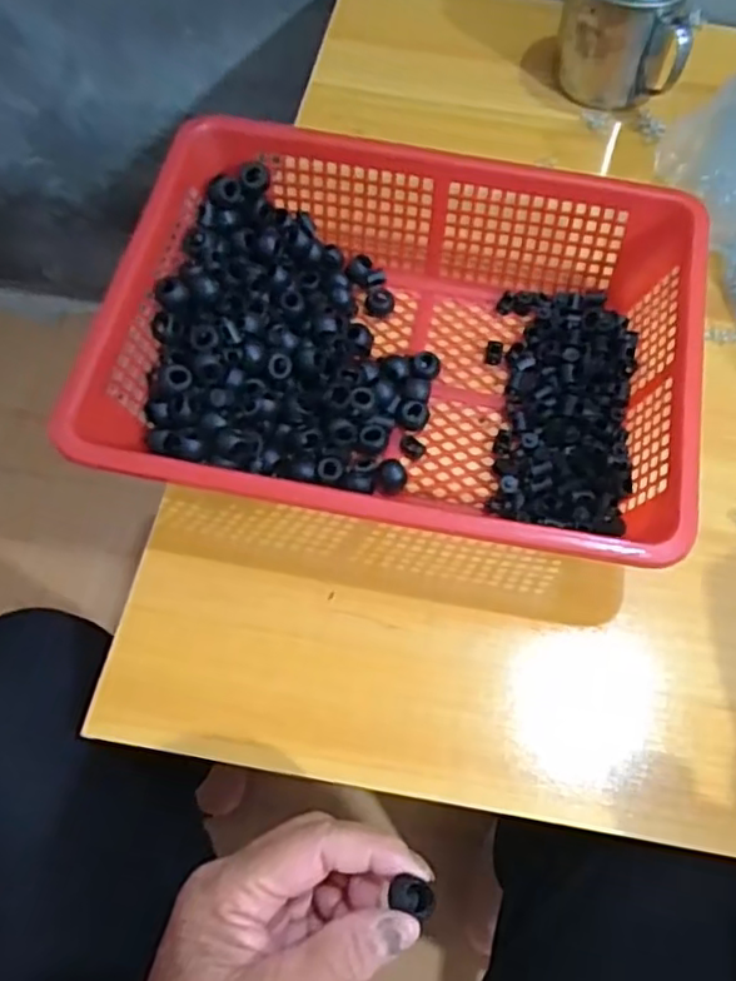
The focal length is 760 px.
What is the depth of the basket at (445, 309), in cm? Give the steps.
Edges: (104, 292), (703, 396)
True size ≈ 33.5 cm
Apparent size = √((703 − 104)² + (396 − 292)²) = 608 px
Distance from the camera = focal length × true size ÷ apparent size = 760 × 33.5 ÷ 608 = 41.9 cm
